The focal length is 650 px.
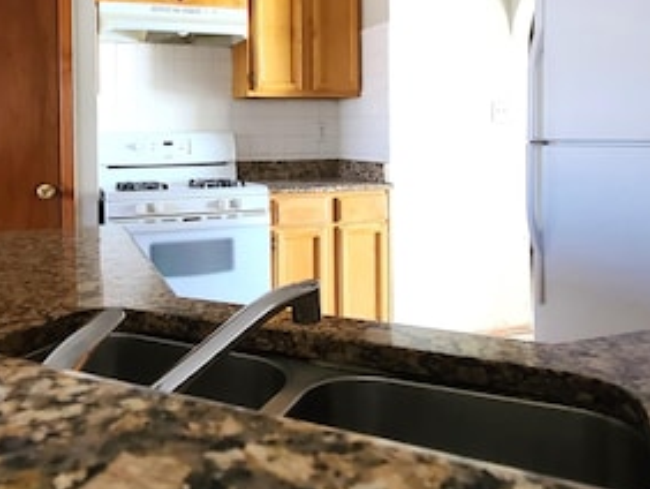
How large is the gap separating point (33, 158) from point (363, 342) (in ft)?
7.67

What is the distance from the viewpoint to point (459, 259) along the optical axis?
3717mm

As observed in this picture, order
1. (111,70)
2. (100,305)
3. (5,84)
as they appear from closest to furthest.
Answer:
(100,305), (5,84), (111,70)

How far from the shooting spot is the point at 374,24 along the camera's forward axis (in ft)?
11.5

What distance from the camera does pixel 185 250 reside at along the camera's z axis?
9.92ft

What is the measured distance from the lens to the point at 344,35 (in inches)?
141

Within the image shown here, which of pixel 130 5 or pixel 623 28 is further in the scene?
pixel 130 5

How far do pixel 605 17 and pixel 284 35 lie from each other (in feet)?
6.22

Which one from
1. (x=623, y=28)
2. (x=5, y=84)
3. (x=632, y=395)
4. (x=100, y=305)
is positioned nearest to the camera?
(x=632, y=395)

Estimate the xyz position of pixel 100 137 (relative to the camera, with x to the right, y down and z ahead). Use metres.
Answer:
(-1.24, -0.59, 3.38)

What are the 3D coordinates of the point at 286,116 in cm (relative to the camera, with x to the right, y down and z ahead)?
(-24, -78, 382)

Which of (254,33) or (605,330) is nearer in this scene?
(605,330)

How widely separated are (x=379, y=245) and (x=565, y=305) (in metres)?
1.38

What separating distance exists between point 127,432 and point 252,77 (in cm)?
328

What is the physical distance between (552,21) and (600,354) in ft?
5.36

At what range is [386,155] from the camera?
3.49 metres

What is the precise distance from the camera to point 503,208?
377 cm

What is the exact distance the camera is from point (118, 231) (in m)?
1.64

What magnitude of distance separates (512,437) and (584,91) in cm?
155

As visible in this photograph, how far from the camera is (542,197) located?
227cm

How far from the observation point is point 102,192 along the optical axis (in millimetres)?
2995

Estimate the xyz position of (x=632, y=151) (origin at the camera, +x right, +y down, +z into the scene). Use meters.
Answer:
(0.87, -0.28, 1.92)
